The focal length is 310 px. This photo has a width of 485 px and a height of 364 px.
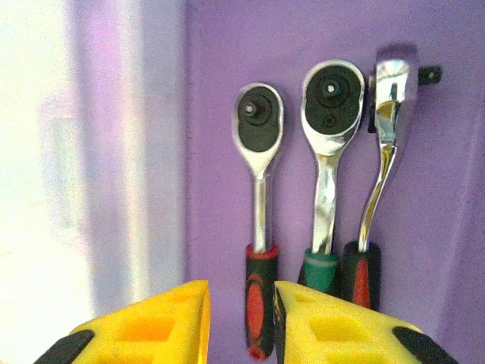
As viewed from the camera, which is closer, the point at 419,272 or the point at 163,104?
the point at 419,272

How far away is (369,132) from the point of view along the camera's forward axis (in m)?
0.134

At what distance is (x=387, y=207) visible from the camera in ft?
0.474

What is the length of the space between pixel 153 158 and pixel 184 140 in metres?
0.029

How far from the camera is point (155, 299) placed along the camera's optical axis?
7.7 cm

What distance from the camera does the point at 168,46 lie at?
0.588 feet

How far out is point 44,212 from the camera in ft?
0.883

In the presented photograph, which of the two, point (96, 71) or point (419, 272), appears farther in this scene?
point (96, 71)

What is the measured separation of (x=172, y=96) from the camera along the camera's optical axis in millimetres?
185

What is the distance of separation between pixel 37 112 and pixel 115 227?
11.6 centimetres

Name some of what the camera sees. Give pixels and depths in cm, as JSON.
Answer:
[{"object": "purple floor", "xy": [216, 108], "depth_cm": 17.4}]

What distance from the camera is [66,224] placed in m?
0.258

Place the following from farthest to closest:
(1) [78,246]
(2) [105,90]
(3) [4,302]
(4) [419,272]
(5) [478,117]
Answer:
(3) [4,302] → (1) [78,246] → (2) [105,90] → (4) [419,272] → (5) [478,117]

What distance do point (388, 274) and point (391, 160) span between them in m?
0.058

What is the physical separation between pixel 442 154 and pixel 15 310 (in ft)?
1.360

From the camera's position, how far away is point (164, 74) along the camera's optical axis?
0.606 ft

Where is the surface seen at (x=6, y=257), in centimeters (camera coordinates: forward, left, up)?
(31.6, 24.6, -7.9)

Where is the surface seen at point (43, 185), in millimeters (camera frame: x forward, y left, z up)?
(262, 171, -3)
